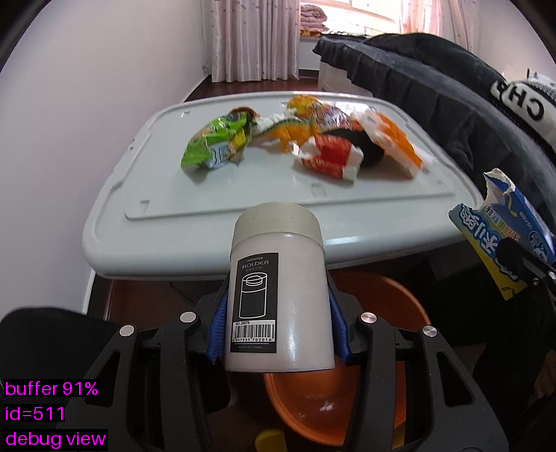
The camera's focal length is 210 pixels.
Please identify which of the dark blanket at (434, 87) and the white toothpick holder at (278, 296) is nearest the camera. white toothpick holder
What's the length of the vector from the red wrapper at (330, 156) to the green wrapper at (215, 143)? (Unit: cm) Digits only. 14.9
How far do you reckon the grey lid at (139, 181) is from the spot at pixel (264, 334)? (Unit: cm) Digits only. 30.6
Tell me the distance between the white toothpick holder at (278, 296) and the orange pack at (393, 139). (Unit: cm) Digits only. 24.5
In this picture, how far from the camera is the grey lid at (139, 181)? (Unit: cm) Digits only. 26.7
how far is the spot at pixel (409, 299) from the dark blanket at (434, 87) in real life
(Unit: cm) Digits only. 47.5
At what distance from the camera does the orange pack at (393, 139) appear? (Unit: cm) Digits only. 22.4
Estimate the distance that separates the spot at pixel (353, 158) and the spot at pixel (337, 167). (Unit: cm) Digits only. 2.3
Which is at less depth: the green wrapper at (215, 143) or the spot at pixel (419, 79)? green wrapper at (215, 143)
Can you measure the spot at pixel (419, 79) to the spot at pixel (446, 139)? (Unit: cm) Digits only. 18.6
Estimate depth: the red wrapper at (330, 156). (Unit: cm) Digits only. 25.5
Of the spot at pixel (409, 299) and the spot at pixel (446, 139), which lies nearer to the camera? spot at pixel (409, 299)
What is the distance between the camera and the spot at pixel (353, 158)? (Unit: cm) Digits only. 24.3
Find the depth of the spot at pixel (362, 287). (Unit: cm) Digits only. 28.8
